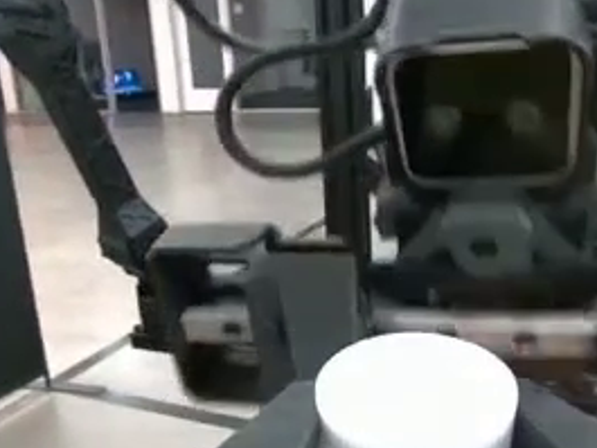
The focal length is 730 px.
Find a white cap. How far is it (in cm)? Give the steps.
Pixel: (413, 388)
Opposite edges: (318, 410), (514, 410)
Apparent span = 514 - 318 = 196 px
Real span: about 2.3 cm
Distance from the camera = focal length * real span / apparent span = 730 * 2.3 / 196 = 8.6 cm
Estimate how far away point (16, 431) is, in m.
2.309
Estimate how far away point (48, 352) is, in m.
2.858
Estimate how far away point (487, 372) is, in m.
0.089
